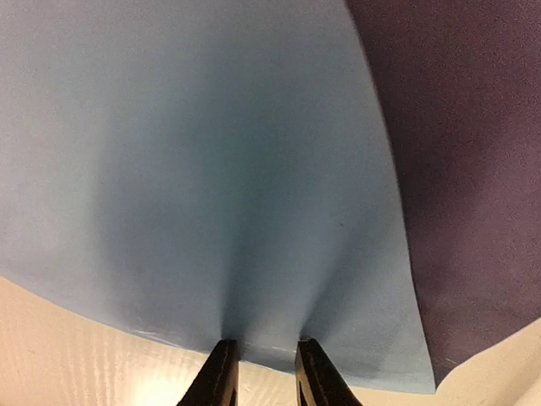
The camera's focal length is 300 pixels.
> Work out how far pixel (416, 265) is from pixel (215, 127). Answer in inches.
3.0
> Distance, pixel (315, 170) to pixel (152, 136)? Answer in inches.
1.7
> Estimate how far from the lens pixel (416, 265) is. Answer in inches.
3.6
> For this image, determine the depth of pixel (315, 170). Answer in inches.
3.0
